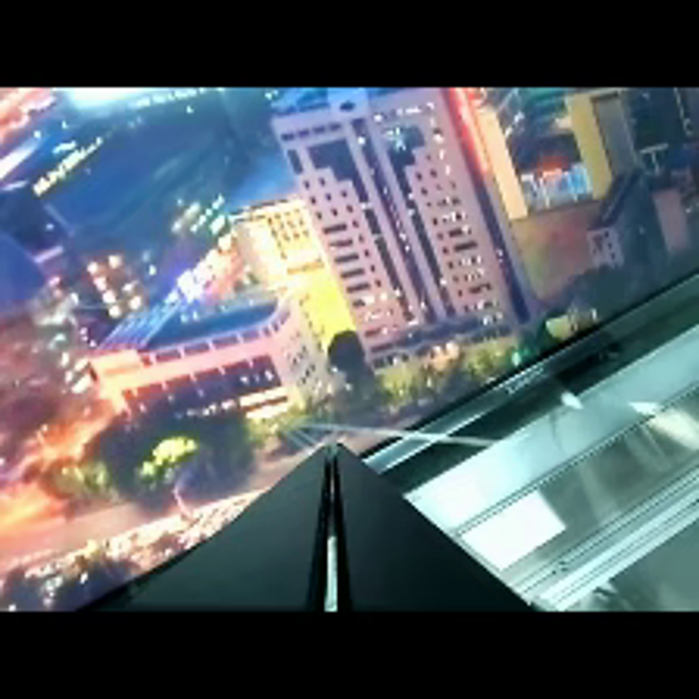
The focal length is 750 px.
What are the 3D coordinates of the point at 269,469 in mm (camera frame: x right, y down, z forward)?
(-30, 58, 401)

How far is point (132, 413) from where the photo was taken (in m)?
0.37

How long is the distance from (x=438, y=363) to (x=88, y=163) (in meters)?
0.21

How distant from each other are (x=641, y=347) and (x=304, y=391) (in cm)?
22.9

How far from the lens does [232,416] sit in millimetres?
390

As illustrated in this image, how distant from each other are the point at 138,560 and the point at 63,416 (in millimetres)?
84

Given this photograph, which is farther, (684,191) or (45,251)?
(684,191)

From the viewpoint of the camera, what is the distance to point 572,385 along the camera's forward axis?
0.46 metres

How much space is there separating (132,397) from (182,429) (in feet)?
0.10

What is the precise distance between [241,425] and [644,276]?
0.27 m

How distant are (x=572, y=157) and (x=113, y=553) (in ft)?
1.11

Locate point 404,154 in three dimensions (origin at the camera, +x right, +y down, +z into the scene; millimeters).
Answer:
(42, -112, 404)

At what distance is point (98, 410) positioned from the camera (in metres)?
0.36

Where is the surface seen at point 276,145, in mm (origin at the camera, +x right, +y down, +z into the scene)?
(-25, -109, 378)

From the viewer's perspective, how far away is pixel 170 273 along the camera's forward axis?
1.207 ft

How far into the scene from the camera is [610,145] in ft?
1.48

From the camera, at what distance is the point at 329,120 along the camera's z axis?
15.22 inches

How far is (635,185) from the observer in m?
0.46

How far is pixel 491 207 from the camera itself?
0.43m
